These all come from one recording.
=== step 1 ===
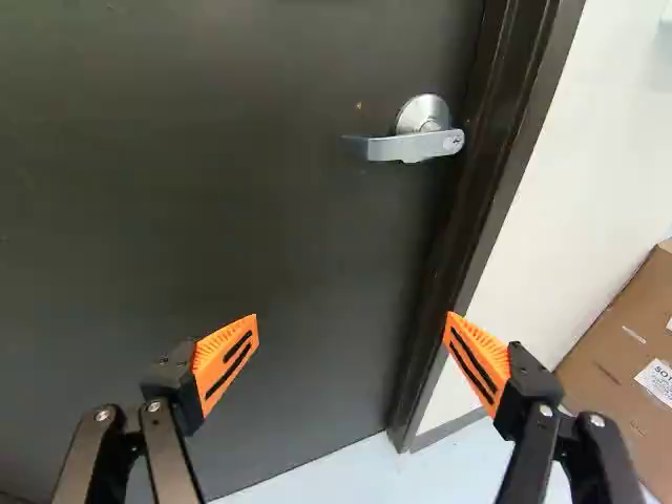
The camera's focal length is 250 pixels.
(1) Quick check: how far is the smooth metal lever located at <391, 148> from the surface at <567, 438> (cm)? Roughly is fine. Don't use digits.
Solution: Twenty-seven centimetres
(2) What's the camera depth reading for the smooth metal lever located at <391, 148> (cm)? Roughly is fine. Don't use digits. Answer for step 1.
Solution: Twenty-seven centimetres
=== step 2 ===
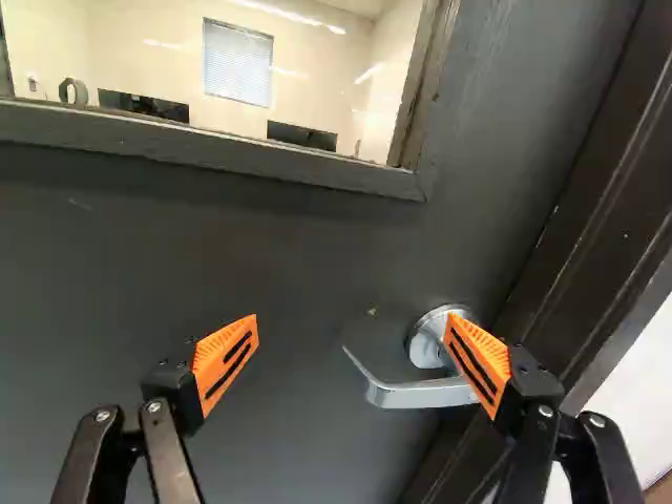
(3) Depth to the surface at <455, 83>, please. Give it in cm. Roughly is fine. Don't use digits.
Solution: Seventeen centimetres
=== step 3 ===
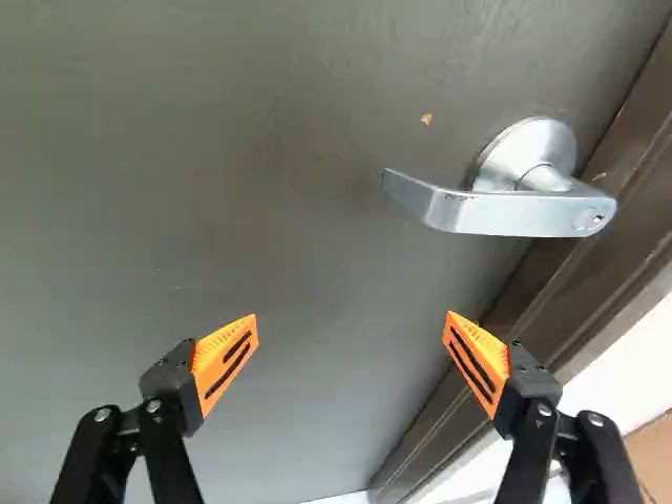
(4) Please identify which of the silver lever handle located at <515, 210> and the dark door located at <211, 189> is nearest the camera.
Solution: The silver lever handle
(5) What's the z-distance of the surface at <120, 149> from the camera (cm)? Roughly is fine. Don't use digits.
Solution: Fifteen centimetres
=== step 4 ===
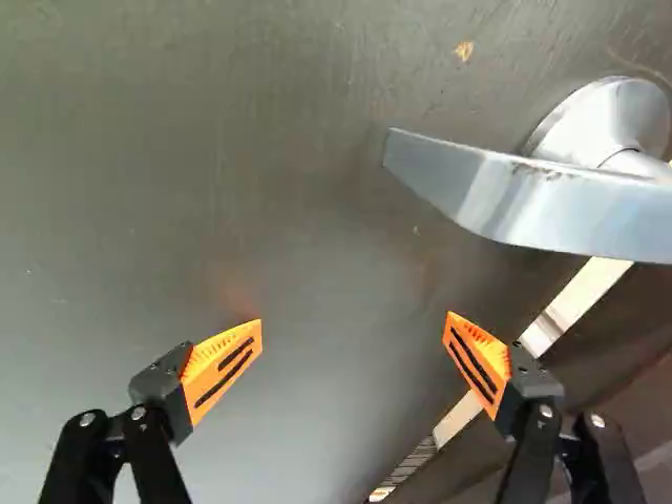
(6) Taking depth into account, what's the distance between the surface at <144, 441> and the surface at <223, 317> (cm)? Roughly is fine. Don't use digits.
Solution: Eight centimetres
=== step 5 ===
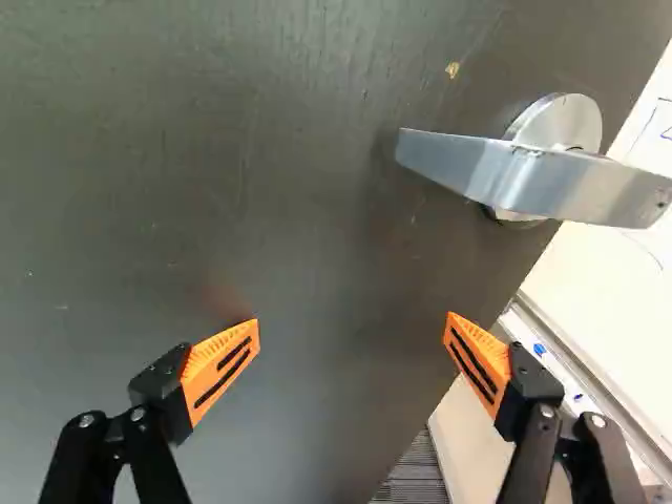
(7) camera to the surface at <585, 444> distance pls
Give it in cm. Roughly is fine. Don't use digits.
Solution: Nine centimetres
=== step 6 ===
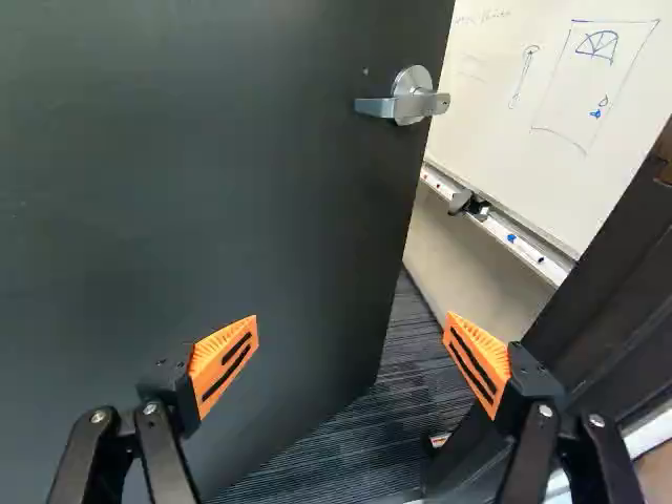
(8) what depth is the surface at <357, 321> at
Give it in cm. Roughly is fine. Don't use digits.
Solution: Sixty-eight centimetres
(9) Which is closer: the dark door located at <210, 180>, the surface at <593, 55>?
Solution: The dark door located at <210, 180>
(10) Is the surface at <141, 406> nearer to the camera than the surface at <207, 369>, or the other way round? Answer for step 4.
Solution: The surface at <141, 406>
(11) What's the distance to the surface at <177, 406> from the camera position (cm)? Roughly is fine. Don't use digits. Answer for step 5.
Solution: Eleven centimetres
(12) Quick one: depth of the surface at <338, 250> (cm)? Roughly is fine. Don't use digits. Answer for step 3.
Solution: Twenty-two centimetres
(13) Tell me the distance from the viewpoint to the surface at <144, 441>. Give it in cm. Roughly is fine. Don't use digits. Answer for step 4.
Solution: Nine centimetres
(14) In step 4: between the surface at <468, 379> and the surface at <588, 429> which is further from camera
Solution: The surface at <468, 379>
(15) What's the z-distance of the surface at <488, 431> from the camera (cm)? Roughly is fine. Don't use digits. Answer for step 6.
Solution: Forty-four centimetres
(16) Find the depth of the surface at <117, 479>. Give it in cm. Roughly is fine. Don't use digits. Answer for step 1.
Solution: Nine centimetres
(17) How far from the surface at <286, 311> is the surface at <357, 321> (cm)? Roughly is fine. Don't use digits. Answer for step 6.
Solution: Twenty-five centimetres
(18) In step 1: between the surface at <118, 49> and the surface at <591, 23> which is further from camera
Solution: The surface at <591, 23>
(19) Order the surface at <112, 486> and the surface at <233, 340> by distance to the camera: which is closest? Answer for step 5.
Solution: The surface at <112, 486>
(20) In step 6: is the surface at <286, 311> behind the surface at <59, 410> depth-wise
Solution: Yes
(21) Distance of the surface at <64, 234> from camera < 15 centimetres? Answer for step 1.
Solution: No
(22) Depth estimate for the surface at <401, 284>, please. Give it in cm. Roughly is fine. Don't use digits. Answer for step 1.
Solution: Fifty-one centimetres
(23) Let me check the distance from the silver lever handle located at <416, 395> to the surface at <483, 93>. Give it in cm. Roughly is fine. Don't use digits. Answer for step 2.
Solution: Twenty-four centimetres
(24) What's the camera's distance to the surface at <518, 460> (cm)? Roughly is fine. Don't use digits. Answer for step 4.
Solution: Nine centimetres
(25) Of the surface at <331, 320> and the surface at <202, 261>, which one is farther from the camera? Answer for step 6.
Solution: The surface at <331, 320>
